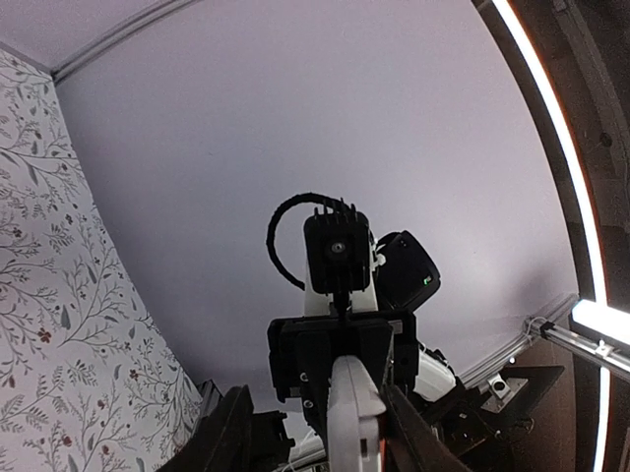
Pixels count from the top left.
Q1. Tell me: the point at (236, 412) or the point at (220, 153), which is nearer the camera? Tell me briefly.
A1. The point at (236, 412), it seems.

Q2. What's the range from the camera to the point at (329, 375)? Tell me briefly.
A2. It's 17.3 centimeters away.

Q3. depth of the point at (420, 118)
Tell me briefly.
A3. The camera is 63.9 centimeters from the point at (420, 118).

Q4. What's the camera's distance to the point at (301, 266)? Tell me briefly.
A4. Around 62.3 centimeters.

